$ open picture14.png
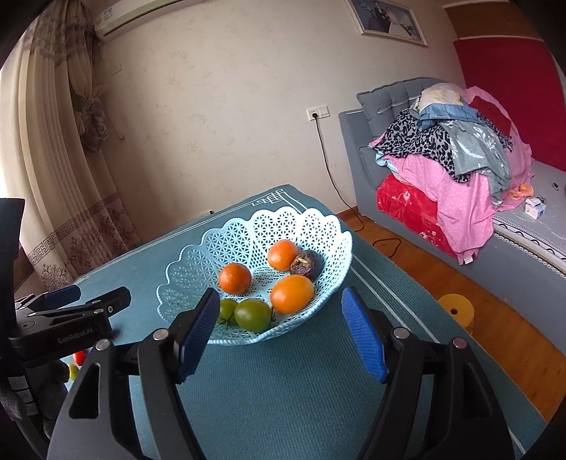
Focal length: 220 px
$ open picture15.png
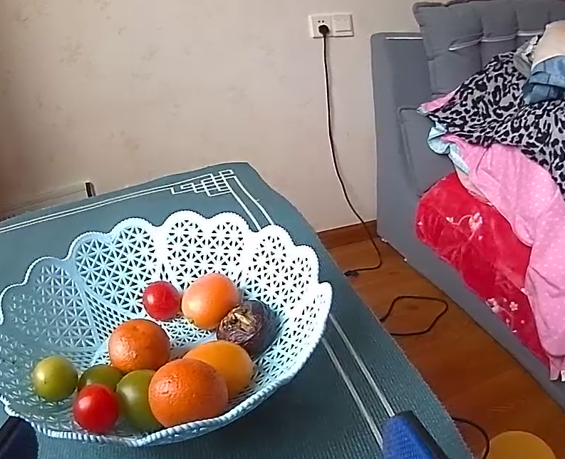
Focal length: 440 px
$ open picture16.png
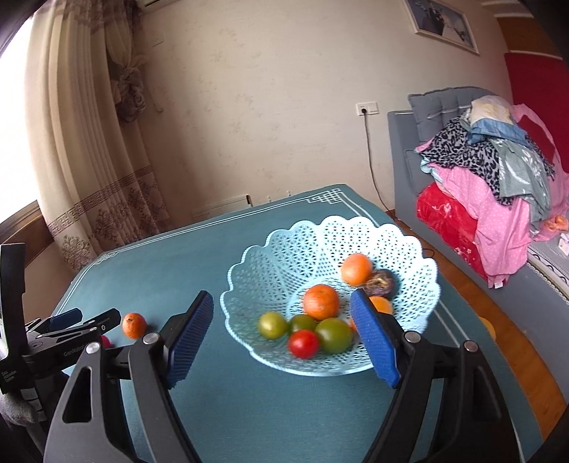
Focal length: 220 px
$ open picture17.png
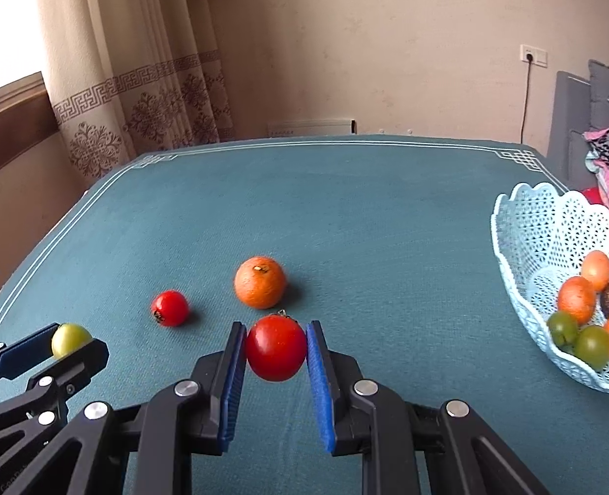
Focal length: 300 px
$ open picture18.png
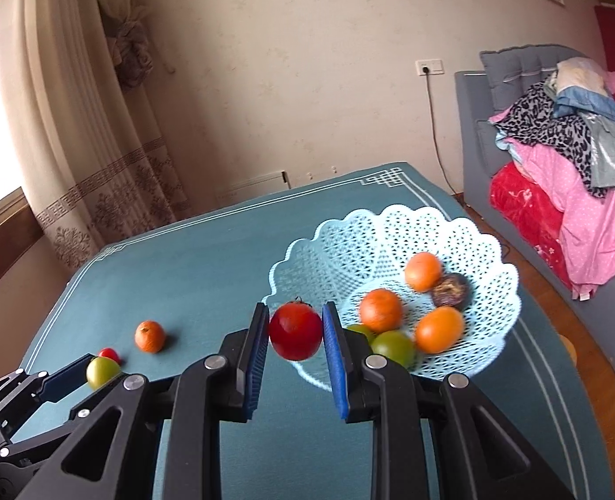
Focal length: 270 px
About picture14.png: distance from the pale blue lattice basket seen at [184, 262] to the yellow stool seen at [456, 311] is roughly 97.5 centimeters
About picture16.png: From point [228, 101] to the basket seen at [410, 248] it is 139.3 centimeters.
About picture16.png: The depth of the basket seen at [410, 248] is 22.3 centimeters.
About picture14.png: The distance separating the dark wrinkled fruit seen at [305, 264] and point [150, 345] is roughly 18.4 centimeters.
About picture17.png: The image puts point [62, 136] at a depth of 50.1 centimeters.
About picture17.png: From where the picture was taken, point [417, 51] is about 108.9 centimeters away.
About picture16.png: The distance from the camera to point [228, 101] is 121.0 centimeters.
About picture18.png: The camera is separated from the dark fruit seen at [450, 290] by 21.5 centimeters.
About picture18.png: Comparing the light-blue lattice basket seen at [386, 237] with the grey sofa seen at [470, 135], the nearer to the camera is the light-blue lattice basket.
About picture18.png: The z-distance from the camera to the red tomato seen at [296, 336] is 10.9 centimeters.
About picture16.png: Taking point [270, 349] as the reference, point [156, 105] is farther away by 94.3 centimeters.
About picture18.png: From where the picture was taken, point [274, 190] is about 151.6 centimeters away.
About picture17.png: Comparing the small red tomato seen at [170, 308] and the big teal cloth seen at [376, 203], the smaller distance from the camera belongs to the small red tomato.
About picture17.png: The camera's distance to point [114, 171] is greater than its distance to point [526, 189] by 24.2 centimeters.
